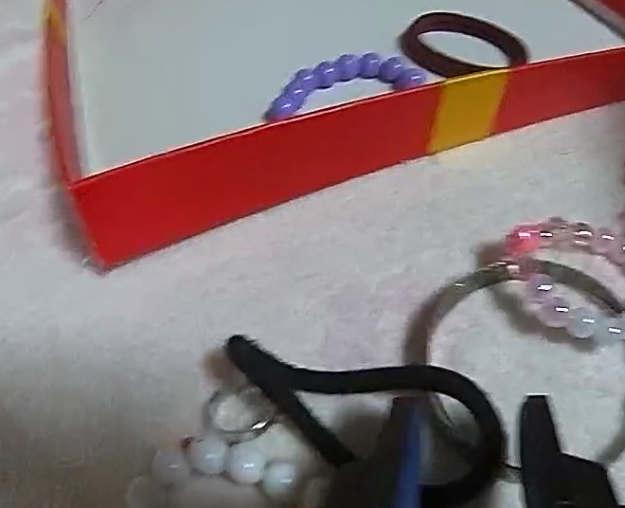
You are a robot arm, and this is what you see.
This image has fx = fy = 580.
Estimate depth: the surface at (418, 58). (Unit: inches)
8.7in
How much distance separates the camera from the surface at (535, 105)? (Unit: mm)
194mm
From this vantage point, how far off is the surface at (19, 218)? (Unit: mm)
194mm
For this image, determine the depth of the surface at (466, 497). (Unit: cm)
11.9cm
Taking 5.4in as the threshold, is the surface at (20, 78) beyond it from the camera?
Yes
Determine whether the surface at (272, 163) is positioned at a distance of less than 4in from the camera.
No
